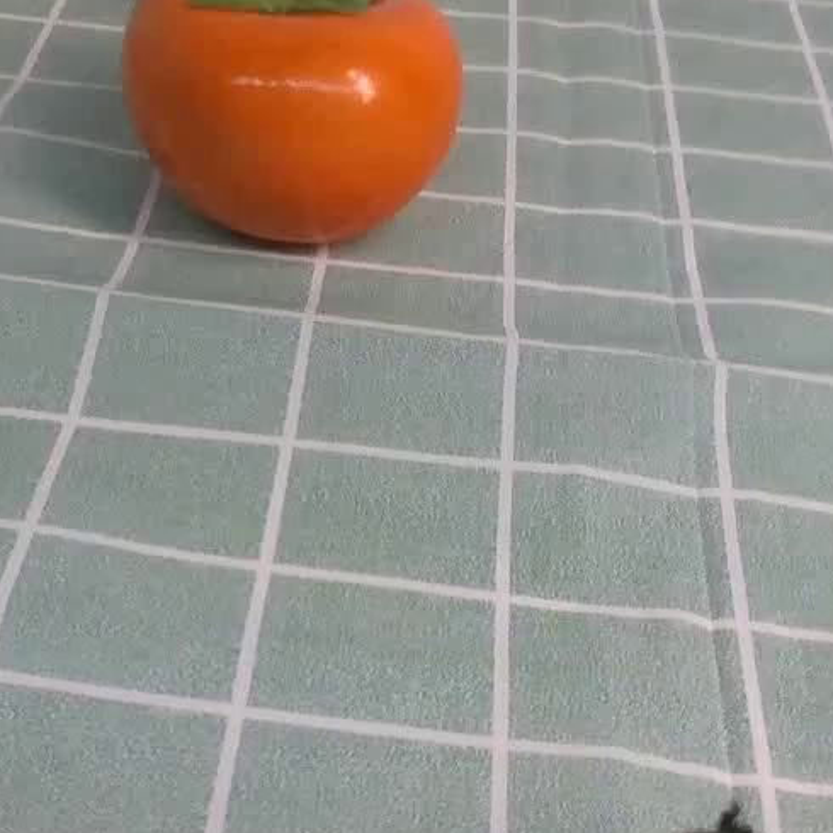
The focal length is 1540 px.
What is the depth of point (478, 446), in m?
0.335
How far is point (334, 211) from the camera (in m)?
0.374
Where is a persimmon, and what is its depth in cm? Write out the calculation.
Location: (293, 60)
Endpoints: (128, 28), (445, 155)
Apparent span = √((445 - 128)² + (155 - 28)²) = 341 px
Actual span ≈ 8.2 cm
Depth = focal length × actual span / apparent span = 1540 × 8.2 / 341 = 37.0 cm
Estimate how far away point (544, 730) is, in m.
0.276
